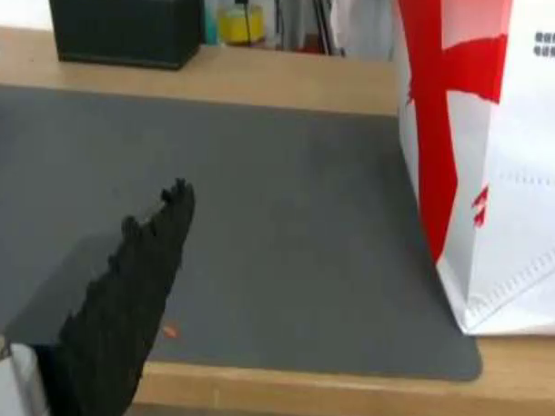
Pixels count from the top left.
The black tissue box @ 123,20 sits 732 mm from the camera.
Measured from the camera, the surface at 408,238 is 424 mm away.
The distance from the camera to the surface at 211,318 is 343 mm.
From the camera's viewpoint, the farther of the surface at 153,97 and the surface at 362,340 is the surface at 153,97.
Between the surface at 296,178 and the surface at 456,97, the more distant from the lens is the surface at 296,178.
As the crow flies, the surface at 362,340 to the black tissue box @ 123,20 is 589 mm.
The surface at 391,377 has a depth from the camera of 297 mm.
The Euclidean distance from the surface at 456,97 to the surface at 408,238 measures 182 mm.
